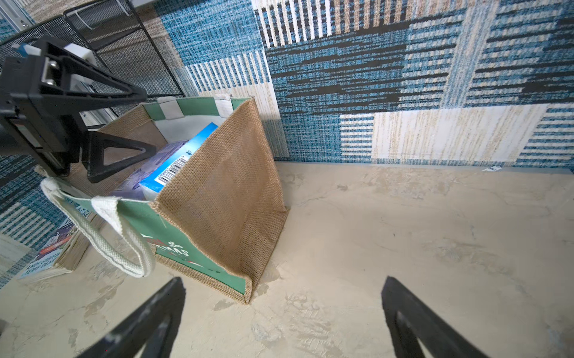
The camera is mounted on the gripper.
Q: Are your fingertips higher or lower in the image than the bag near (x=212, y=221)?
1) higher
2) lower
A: 2
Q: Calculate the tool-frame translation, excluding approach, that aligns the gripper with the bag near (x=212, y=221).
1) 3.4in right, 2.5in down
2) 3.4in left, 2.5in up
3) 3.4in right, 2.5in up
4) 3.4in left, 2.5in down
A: 4
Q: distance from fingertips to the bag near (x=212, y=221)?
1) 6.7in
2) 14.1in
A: 1
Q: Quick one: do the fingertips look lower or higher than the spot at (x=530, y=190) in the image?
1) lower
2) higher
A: 1
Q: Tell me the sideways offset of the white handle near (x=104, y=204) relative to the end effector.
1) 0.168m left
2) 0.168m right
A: 1
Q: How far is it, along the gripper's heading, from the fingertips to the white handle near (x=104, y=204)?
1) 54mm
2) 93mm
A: 2
